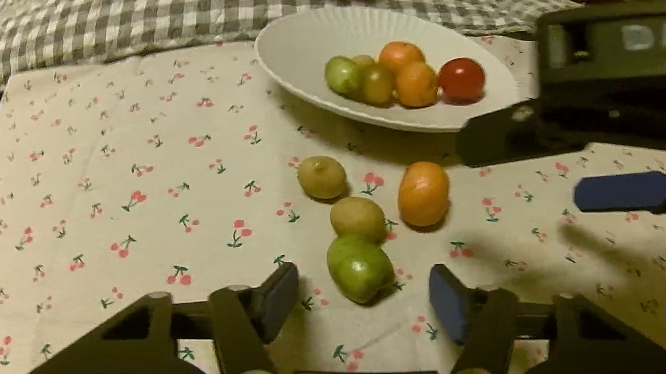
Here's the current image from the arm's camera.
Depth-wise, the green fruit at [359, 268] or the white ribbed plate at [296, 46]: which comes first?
The green fruit.

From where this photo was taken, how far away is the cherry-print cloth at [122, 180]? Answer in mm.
203 mm.

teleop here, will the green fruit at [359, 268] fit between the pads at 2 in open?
Yes.

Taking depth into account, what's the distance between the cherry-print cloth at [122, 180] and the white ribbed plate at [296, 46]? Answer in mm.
170 mm.

